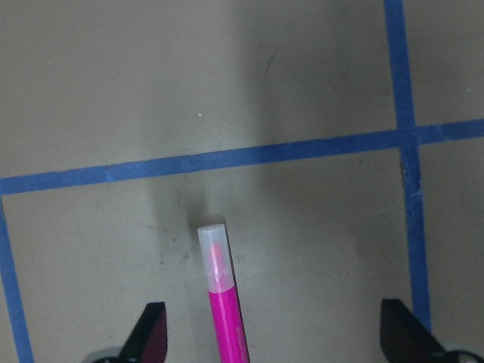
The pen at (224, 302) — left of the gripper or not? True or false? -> True.
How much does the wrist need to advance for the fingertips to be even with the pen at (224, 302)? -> 0.031 meters.
